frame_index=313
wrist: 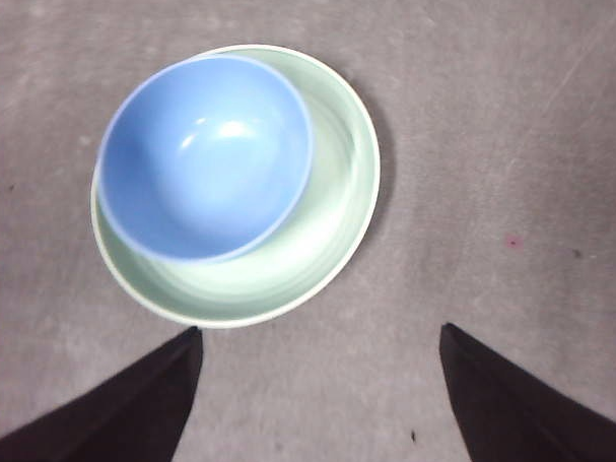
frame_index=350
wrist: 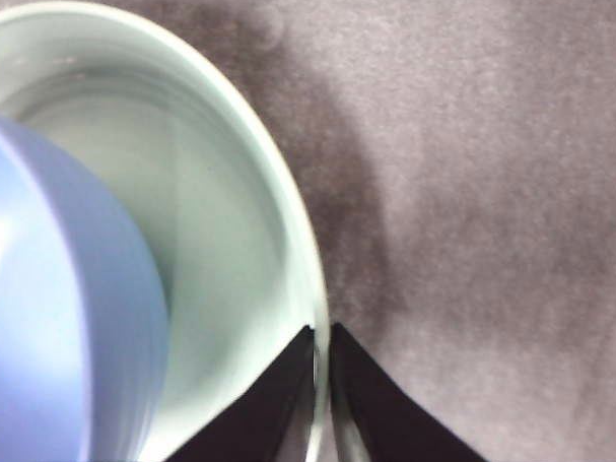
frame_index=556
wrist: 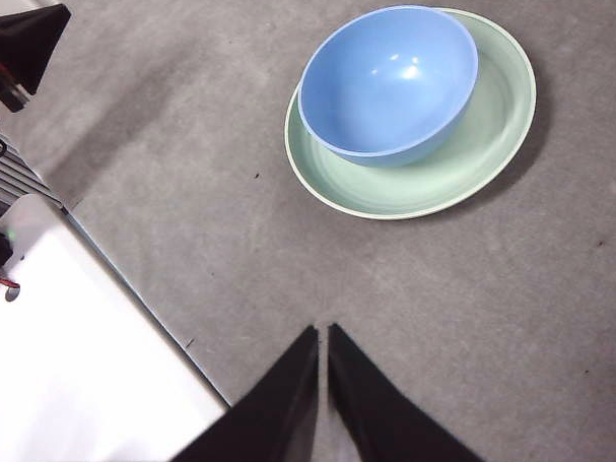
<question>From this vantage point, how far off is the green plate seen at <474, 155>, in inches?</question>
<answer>13.8 inches.</answer>
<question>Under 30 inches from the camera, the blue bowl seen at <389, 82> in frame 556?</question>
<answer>Yes.</answer>
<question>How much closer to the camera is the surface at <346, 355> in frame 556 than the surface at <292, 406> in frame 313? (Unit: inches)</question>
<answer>7.4 inches.</answer>
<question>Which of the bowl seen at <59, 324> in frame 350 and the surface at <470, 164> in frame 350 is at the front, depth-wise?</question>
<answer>The surface at <470, 164> in frame 350.</answer>
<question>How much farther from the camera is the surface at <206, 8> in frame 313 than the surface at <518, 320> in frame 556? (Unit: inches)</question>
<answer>3.5 inches.</answer>
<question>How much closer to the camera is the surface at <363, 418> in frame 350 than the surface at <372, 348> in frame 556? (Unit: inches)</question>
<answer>9.8 inches.</answer>
